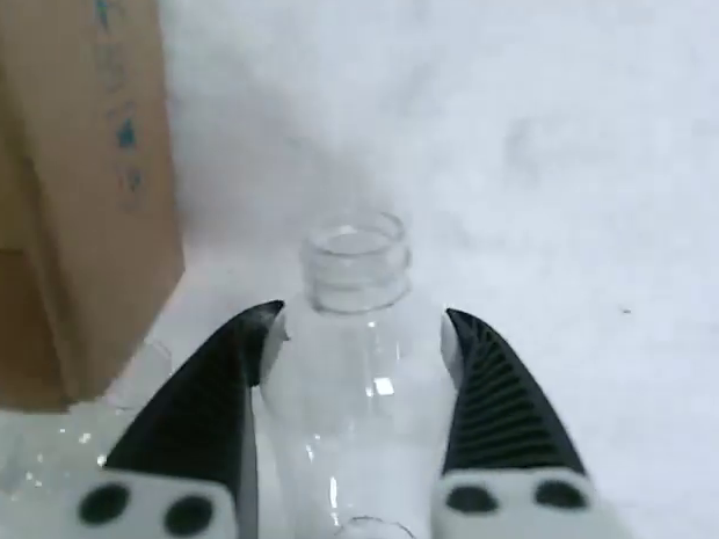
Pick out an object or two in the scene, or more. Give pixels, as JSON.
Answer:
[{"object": "open-necked bottle", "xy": [356, 267]}, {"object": "box", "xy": [79, 186]}]

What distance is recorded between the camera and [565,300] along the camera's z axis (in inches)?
5.55

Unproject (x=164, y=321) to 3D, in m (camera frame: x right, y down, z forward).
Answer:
(-0.056, 0.015, 0.152)

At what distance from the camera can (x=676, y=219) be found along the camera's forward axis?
0.127 m

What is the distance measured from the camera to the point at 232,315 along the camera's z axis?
14.9cm

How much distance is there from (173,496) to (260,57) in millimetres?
87

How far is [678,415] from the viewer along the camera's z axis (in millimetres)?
159

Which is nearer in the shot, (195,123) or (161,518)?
(161,518)

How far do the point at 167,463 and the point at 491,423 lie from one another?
56mm

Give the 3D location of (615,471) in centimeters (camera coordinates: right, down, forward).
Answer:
(8.4, 6.6, 17.2)

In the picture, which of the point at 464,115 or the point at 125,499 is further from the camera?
the point at 464,115

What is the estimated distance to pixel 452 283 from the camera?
0.140 m

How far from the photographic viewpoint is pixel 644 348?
0.484 ft

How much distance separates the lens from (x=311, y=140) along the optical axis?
4.82 inches

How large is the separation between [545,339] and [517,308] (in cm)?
1.4

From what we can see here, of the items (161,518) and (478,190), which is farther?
(478,190)

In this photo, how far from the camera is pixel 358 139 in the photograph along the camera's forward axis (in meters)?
0.122
